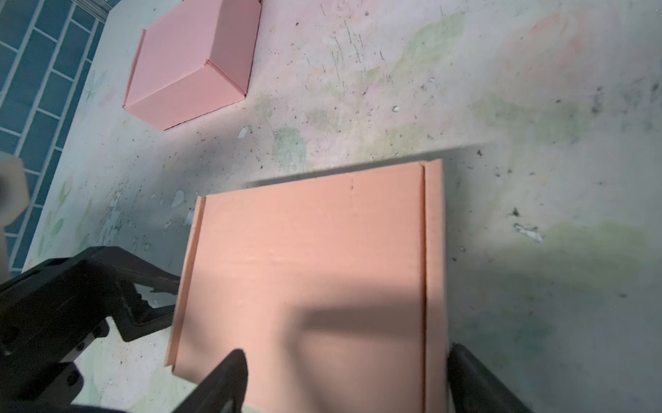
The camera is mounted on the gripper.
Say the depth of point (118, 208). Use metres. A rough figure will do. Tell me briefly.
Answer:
Depth: 0.34 m.
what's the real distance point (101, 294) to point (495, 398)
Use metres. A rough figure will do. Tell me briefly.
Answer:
It's about 0.23 m.
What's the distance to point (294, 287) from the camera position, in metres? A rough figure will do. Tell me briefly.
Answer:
Maybe 0.12 m.
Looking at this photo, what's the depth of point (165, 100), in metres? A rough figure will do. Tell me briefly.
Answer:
About 0.27 m.
